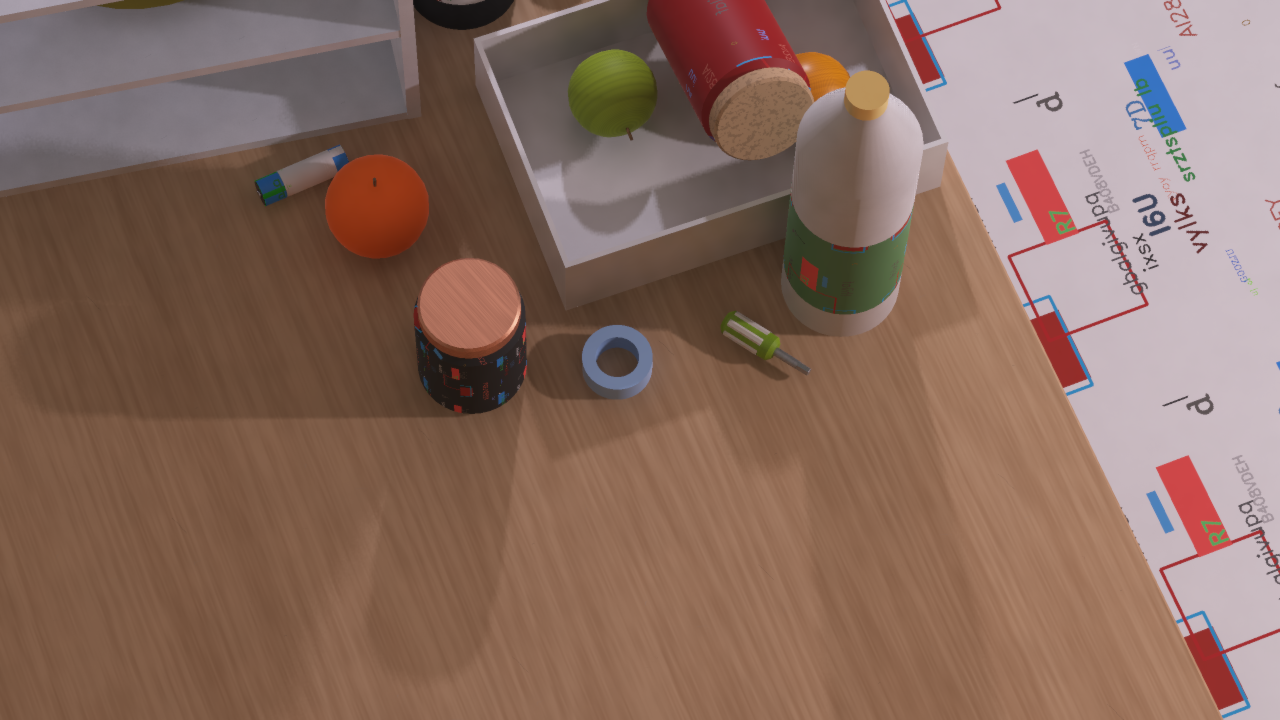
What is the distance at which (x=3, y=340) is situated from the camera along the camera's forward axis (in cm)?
302.7

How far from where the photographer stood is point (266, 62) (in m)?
2.98

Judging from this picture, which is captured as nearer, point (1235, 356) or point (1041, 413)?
point (1041, 413)

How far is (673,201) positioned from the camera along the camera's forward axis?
3078 millimetres

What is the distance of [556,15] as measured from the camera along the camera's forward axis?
3.06m

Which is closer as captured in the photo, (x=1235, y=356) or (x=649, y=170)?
(x=649, y=170)

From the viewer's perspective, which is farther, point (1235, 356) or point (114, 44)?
point (1235, 356)

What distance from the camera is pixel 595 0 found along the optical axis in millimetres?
3064

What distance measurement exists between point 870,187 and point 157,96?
59.8 cm

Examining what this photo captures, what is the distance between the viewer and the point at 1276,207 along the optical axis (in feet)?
12.37

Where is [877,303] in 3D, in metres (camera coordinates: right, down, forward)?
(0.174, -0.041, 3.001)

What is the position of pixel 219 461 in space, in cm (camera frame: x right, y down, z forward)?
(-30.6, 7.4, 299.1)

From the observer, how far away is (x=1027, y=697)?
115.27 inches

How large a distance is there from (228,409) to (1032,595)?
0.60 meters

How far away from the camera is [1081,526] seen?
9.780 feet

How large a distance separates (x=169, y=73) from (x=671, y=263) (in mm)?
395

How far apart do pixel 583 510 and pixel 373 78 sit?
15.04 inches
